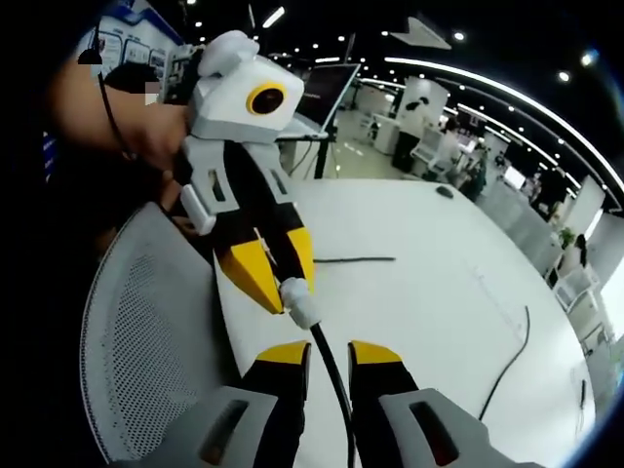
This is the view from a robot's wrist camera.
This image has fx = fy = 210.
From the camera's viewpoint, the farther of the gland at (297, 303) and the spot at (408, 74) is the spot at (408, 74).
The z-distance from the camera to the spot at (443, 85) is 347.9 centimetres.
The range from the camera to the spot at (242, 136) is 12.5 centimetres.
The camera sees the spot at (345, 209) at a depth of 53.5 centimetres.
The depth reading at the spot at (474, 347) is 28.4 centimetres.
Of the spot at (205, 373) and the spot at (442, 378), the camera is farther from the spot at (442, 378).
